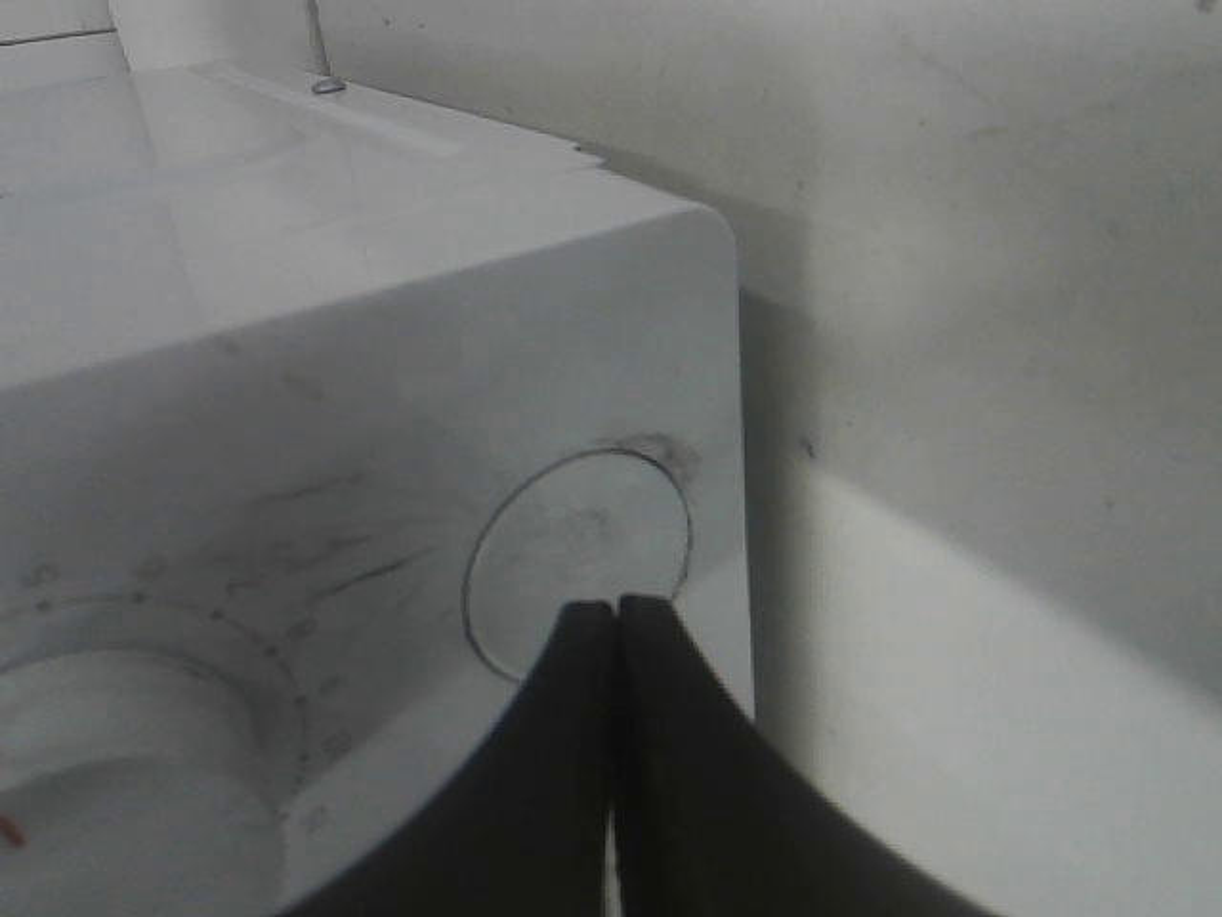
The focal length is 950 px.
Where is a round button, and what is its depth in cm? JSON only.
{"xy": [556, 545], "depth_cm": 12.8}
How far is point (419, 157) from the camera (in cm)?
16.4
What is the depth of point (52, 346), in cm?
9.5
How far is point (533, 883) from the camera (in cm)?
6.2
